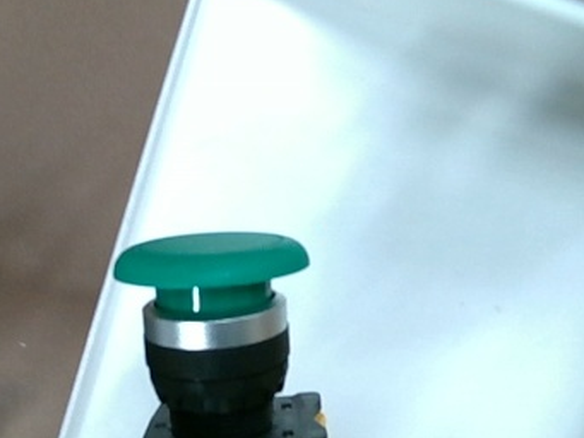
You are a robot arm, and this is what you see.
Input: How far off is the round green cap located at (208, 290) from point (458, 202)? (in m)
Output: 0.138 metres
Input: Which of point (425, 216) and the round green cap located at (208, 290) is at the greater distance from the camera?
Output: point (425, 216)
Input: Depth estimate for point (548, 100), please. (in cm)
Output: 23.2 centimetres
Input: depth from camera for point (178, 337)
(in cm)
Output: 12.4 centimetres
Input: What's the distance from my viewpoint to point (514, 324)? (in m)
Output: 0.244 metres
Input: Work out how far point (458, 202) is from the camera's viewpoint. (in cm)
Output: 24.0 centimetres
